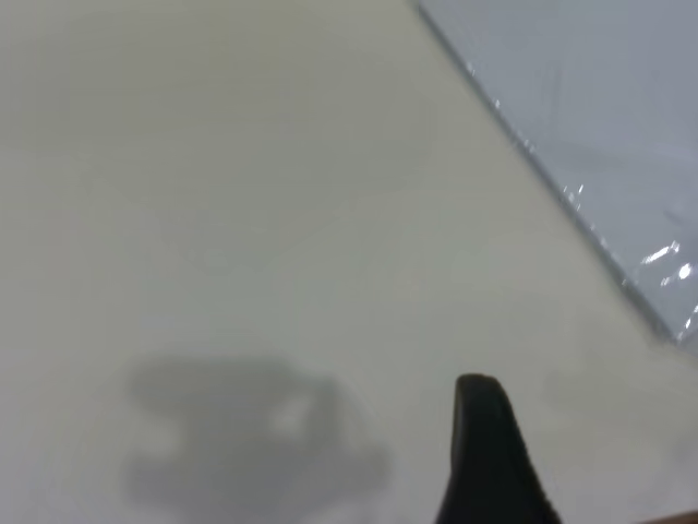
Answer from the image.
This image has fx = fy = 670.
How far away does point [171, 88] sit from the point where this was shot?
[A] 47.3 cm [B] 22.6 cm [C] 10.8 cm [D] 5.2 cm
[A] 47.3 cm

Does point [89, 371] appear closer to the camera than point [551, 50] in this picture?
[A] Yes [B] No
[A] Yes

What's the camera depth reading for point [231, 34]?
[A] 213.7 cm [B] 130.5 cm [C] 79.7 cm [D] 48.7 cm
[D] 48.7 cm

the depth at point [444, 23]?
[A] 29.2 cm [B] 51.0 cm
[B] 51.0 cm

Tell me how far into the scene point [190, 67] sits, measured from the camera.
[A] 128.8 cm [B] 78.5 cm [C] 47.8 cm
[C] 47.8 cm

